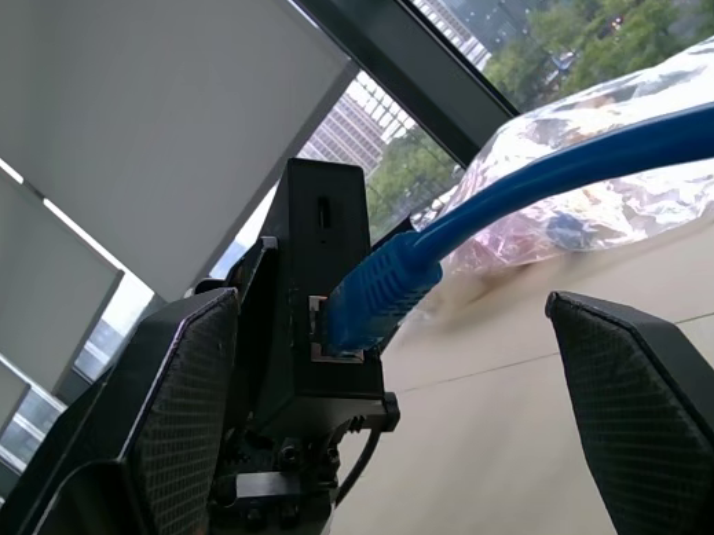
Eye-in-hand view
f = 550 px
Is the separation between pixel (711, 435) and the camera under 4 centimeters?
Answer: No.
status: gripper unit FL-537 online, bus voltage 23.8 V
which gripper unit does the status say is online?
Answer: FL-537
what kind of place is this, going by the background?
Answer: It's indoors beside large windows with grey blinds, with buildings and trees outside.
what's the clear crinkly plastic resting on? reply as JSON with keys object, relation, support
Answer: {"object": "clear crinkly plastic", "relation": "on", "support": "pale flat surface"}
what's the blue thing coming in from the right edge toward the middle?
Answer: It's a blue network cable with its plug in a port on a black housing.
Of the point at (321, 279) and pixel (707, 255), which is a longer way from the camera?
Answer: Pixel (707, 255).
Tell me the distance from the camera to pixel (165, 475). I need it in centimetres.
Answer: 7 centimeters.
